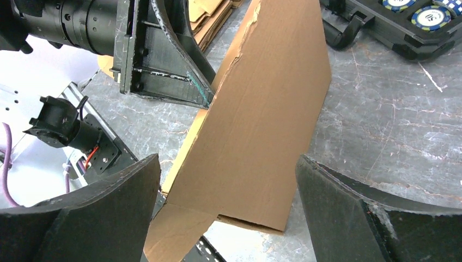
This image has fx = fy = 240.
What direction, left or right, puts the gripper in line with the poker chip at pixel (432, 16)?
(a) left (b) right
=> b
I need to center on the black case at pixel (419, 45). Shift left or right?
(a) left (b) right
=> b
What distance is the box at pixel (230, 185) from the robot's fingertips?
(a) 24 mm (b) 48 mm
=> b
What is the depth gap between the gripper fingertips and the poker chip at pixel (432, 16), along the approach direction only?
(a) 153 mm (b) 345 mm (c) 230 mm
=> c
Advance the TCP 90 mm along its approach direction: would it remain short of the black case?
(a) Yes (b) No
=> a
